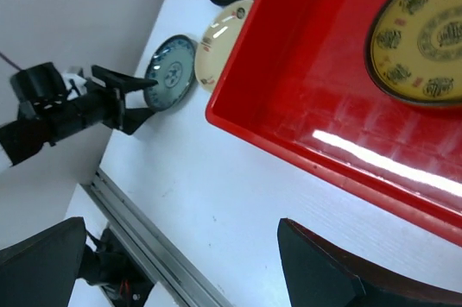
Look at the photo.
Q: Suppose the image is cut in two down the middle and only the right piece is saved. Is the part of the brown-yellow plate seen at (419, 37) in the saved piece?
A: yes
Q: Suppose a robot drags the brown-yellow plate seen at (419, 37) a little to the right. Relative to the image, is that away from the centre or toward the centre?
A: away from the centre
